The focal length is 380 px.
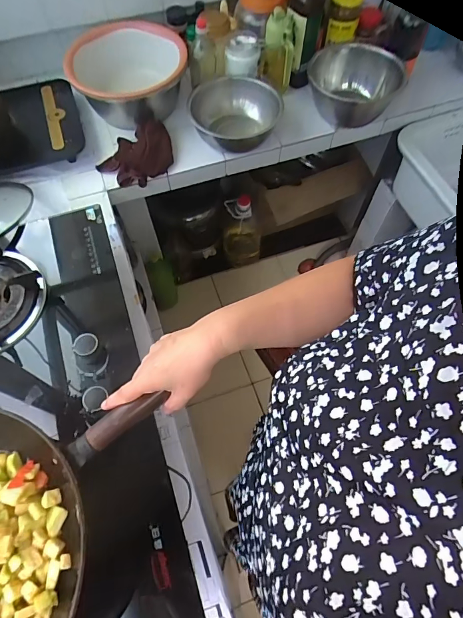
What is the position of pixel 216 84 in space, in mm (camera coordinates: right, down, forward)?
(-39, -582, 991)

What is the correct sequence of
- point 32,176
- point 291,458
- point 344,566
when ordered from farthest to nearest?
point 32,176 → point 291,458 → point 344,566

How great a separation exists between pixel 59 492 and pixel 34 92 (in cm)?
104.7

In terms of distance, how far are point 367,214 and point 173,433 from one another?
3.450ft

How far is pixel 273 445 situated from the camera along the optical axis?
35.4 centimetres

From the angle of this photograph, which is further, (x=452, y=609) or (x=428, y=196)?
(x=428, y=196)

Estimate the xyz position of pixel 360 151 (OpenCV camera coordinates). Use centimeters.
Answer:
(47.2, -57.4, 139.0)

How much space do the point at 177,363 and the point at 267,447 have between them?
124mm

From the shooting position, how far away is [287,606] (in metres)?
0.252

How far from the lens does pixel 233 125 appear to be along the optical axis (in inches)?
40.39

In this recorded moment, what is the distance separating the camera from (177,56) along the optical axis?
1.170 m

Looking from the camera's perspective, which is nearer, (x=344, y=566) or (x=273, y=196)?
(x=344, y=566)

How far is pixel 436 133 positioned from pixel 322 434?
1.086m

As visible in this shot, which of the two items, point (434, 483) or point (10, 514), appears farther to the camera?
point (10, 514)

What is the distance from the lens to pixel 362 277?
0.399 m

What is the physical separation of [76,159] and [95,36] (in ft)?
1.105

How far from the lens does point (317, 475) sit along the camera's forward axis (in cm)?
28.6

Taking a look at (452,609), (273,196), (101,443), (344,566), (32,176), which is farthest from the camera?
(273,196)

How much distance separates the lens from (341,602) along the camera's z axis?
8.63 inches

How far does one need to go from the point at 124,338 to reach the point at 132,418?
1912mm

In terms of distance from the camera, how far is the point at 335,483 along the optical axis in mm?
268

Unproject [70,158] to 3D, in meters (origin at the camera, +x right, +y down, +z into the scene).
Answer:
(-0.402, -0.375, 0.953)

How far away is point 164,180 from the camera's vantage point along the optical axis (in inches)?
37.15
